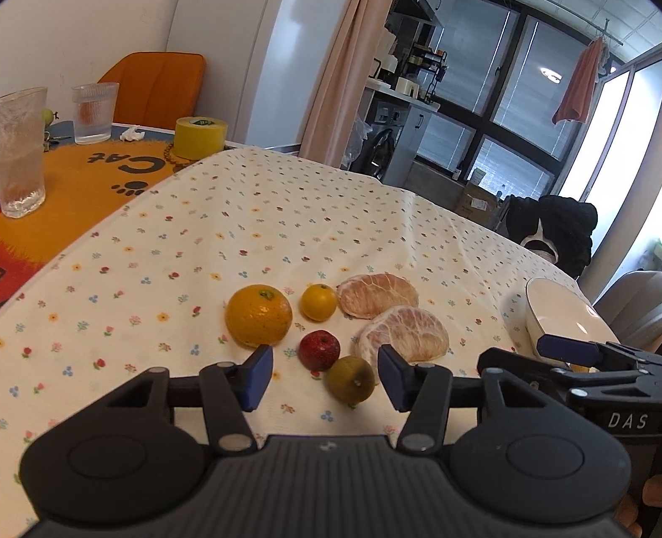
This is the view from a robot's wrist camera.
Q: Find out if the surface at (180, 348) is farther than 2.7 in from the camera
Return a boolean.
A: true
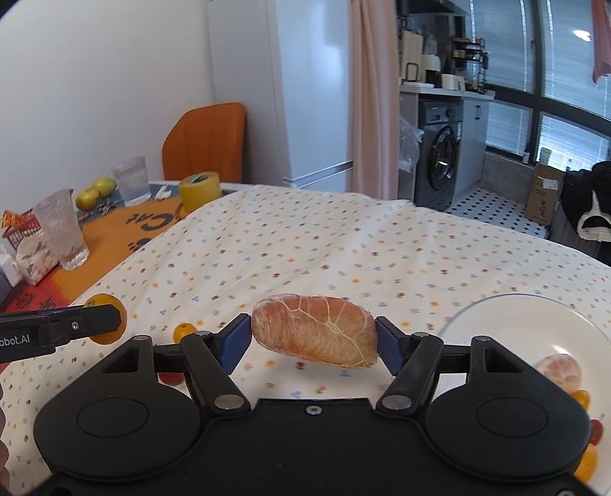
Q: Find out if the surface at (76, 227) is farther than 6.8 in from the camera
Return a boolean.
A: true
